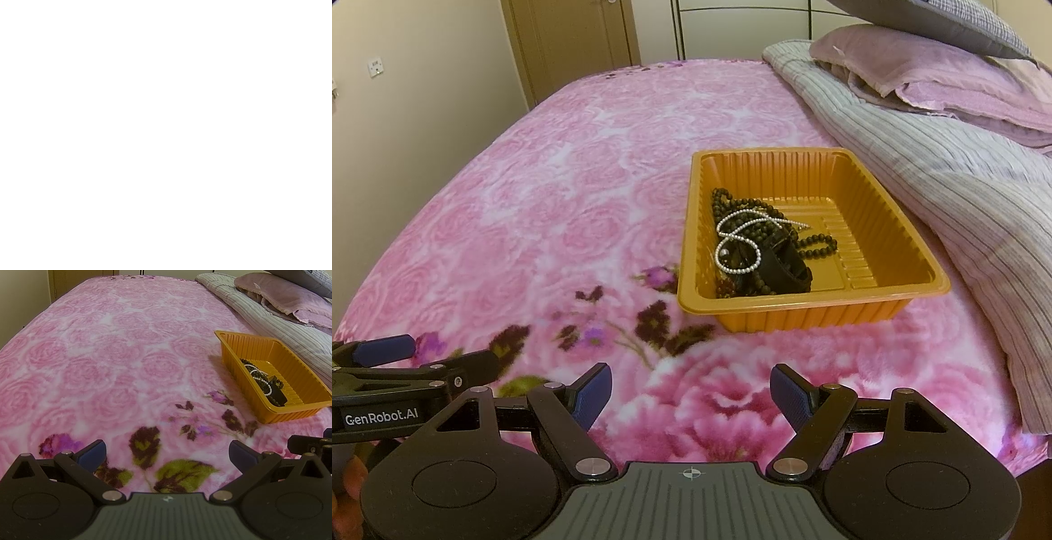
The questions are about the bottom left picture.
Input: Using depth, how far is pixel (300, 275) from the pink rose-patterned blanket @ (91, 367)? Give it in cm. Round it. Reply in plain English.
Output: The distance of pixel (300, 275) from the pink rose-patterned blanket @ (91, 367) is about 73 cm.
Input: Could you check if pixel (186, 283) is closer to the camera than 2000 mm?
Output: yes
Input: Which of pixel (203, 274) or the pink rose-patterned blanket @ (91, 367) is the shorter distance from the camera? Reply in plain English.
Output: The nearer to the camera, of pixel (203, 274) and the pink rose-patterned blanket @ (91, 367), is the pink rose-patterned blanket @ (91, 367).
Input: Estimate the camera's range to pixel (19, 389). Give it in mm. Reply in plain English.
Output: Measured from the camera, pixel (19, 389) is 263 mm away.
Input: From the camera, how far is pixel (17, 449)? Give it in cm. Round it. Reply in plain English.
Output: The distance between the lens and pixel (17, 449) is 19 cm.
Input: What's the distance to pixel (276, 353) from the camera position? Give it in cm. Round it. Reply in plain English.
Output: The z-distance from the camera to pixel (276, 353) is 43 cm.
